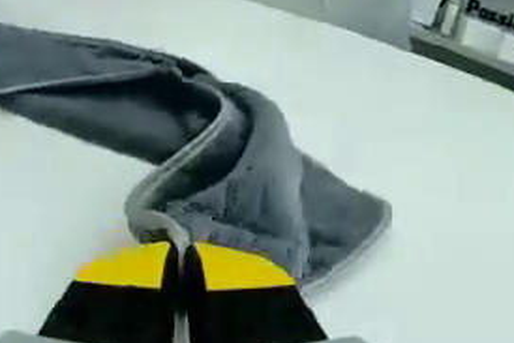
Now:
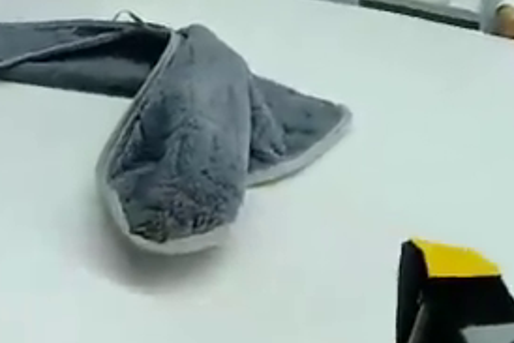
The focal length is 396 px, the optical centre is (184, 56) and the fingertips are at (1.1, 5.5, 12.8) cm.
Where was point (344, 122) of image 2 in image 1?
[382, 226]
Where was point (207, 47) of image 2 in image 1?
[262, 124]
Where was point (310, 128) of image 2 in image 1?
[342, 233]
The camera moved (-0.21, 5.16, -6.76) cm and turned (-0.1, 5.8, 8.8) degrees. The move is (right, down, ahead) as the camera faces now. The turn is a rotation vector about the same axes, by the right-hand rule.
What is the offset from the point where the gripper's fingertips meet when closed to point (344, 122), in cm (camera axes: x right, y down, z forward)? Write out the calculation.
Match in image 1: (382, 226)
Lens distortion: too large to triangulate
Depth by eye ≈ 34.3 cm
Right of the camera ≈ 14.8 cm
Down from the camera ≈ 6.2 cm
Offset = (right, down, depth) - fingertips = (14.8, 6.2, 34.3) - (1.1, 5.5, 12.8) = (13.7, 0.7, 21.5) cm
Between the fingers? no
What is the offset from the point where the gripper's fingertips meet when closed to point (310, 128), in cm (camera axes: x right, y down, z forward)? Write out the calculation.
Match in image 1: (342, 233)
Lens distortion: too large to triangulate
Depth by eye ≈ 33.1 cm
Right of the camera ≈ 11.0 cm
Down from the camera ≈ 6.3 cm
Offset = (right, down, depth) - fingertips = (11.0, 6.3, 33.1) - (1.1, 5.5, 12.8) = (9.9, 0.8, 20.3) cm
Between the fingers? no
